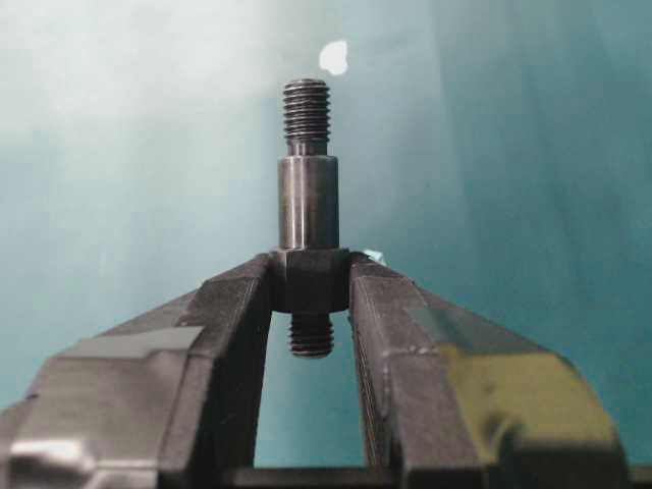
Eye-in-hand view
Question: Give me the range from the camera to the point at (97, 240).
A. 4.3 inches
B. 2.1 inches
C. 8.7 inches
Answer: C

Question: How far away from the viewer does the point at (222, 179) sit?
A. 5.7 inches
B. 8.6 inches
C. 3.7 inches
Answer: B

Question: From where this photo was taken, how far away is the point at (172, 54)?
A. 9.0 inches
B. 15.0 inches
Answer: A

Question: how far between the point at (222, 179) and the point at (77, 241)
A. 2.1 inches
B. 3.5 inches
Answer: A

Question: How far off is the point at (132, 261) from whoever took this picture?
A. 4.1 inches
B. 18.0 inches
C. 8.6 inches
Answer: C

